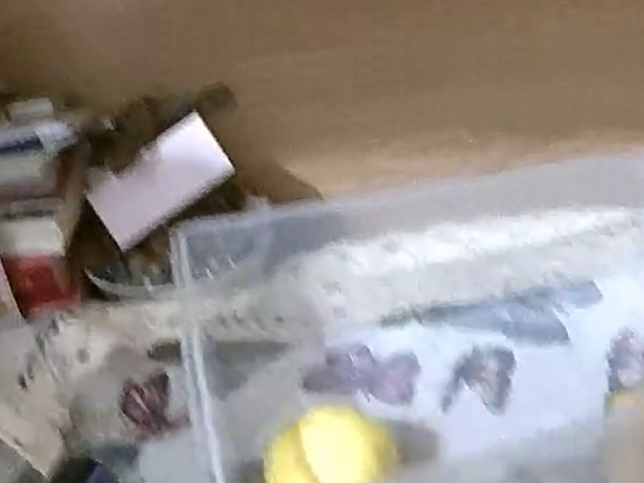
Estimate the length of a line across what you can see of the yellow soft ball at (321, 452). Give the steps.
True size: about 4.7 cm
Edges: (264, 462), (393, 441)
Size in the image = sqrt((393 - 264)^2 + (462 - 441)^2) = 131 px
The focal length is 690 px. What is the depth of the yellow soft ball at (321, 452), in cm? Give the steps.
Distance = focal length * true size / size in the image = 690 * 4.7 / 131 = 24.8 cm
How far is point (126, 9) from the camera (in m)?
0.342
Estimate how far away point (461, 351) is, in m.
0.331
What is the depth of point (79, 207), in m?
0.311
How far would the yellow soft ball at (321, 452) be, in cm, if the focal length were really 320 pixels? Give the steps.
Distance = focal length * true size / size in the image = 320 * 4.7 / 131 = 11.5 cm
